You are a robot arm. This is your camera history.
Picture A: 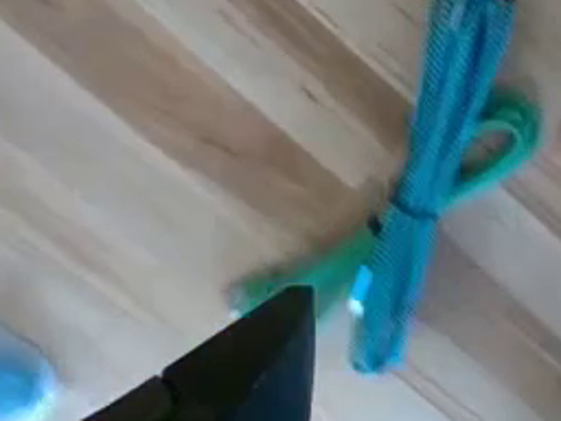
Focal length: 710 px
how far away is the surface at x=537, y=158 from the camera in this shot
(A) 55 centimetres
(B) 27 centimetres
B
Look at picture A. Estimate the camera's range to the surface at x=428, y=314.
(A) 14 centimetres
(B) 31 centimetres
B
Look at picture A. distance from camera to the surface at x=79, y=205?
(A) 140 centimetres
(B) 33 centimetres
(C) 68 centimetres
B
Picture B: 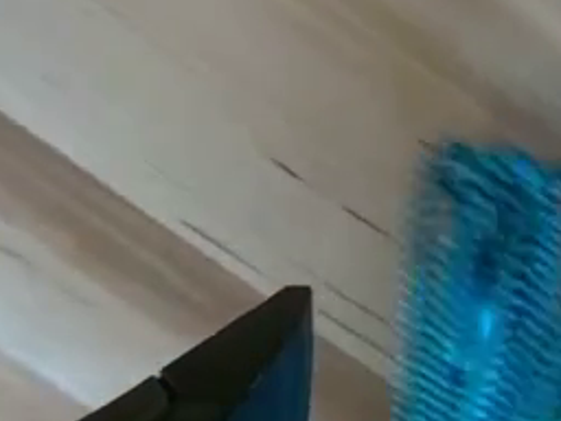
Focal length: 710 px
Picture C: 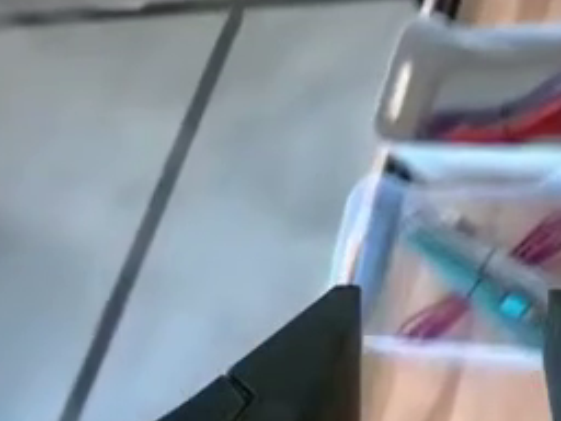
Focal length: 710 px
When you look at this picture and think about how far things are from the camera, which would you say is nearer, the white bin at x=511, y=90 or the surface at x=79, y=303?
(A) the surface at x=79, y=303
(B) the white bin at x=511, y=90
B
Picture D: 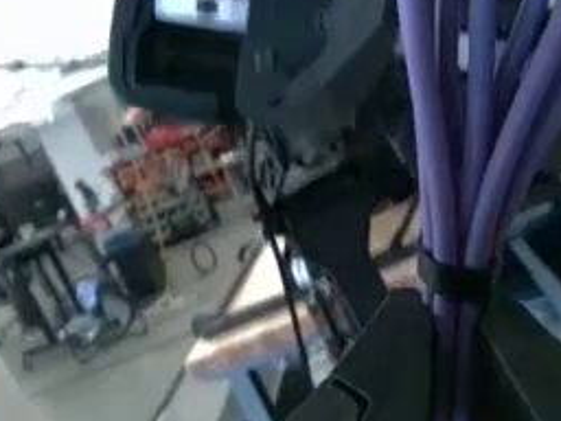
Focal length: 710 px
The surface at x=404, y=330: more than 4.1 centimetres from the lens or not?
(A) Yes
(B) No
A
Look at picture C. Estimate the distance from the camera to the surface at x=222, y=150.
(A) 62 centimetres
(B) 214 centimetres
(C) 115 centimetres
B
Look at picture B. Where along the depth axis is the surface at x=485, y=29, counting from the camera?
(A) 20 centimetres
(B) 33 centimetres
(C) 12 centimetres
C
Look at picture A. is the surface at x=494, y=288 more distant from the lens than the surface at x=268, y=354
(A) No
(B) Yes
B
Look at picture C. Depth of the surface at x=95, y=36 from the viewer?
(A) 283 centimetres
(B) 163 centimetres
A
